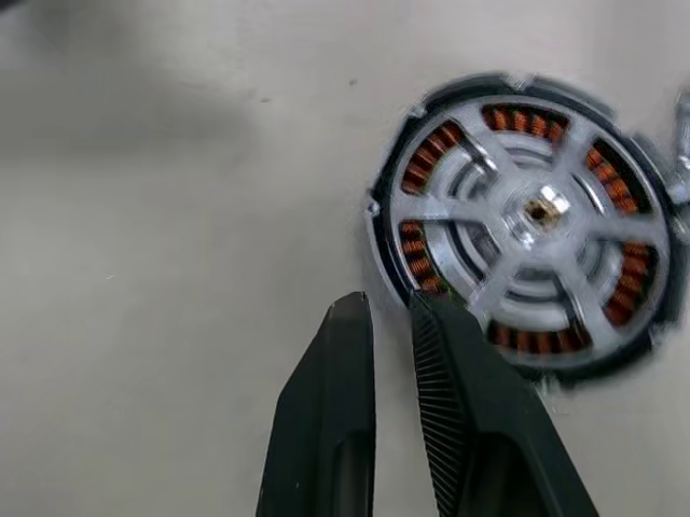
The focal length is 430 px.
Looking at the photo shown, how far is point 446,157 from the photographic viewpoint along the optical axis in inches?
5.24

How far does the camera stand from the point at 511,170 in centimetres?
12.4

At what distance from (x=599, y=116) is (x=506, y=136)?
31 mm

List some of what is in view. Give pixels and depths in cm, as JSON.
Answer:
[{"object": "motor housing", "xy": [527, 222], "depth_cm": 11.7}]

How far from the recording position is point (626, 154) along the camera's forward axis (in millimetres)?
128

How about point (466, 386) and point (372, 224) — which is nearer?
point (466, 386)

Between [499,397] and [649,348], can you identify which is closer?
[499,397]

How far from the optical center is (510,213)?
0.387ft

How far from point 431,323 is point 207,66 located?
13.8cm

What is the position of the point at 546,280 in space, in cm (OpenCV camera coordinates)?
(5.5, 0.6, 11.3)

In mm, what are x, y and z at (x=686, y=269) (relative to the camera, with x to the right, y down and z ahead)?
(105, 3, 128)

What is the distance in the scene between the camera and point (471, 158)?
13.1cm

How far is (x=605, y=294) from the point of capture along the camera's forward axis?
118 millimetres

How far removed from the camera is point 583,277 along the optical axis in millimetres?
114

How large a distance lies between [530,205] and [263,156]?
9.1 cm

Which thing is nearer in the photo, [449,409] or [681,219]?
[449,409]

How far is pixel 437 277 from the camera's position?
11.6 cm
